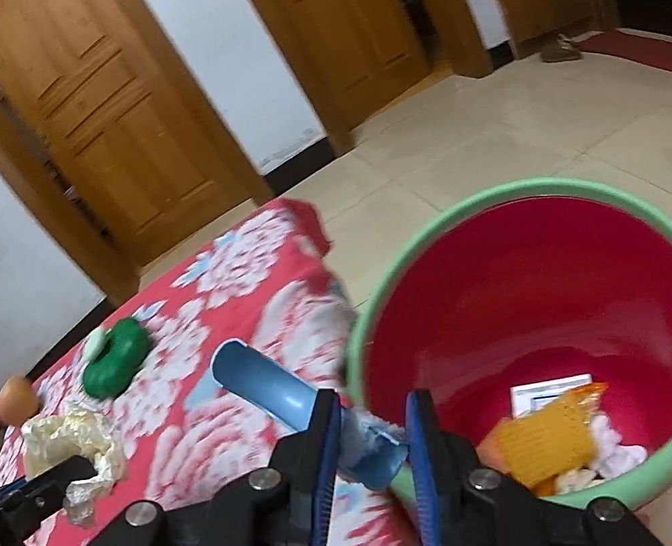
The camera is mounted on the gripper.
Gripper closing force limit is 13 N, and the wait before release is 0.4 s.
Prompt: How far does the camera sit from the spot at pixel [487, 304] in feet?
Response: 1.1 ft

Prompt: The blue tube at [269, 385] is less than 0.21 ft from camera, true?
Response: No

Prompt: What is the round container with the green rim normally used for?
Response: It's normally used for holding or collecting things, such as trash.

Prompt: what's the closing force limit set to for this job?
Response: 13 N

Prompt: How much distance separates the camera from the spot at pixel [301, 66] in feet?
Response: 5.5 ft

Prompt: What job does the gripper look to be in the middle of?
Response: Clearing up items into a bin

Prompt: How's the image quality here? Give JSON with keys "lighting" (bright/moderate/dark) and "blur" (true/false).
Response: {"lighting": "moderate", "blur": true}

